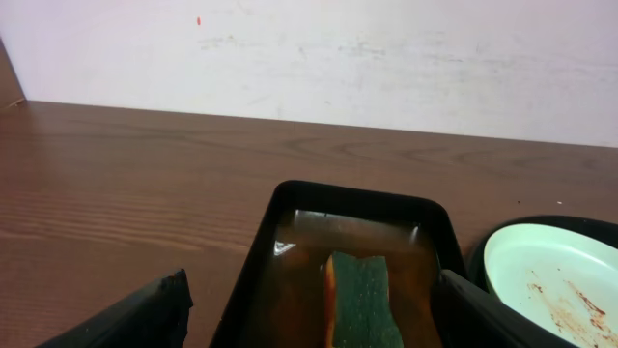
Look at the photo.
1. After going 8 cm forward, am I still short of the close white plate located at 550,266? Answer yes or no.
Yes
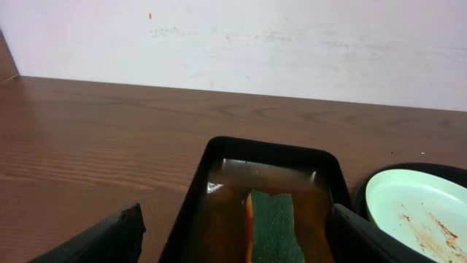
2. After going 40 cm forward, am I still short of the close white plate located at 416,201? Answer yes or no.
No
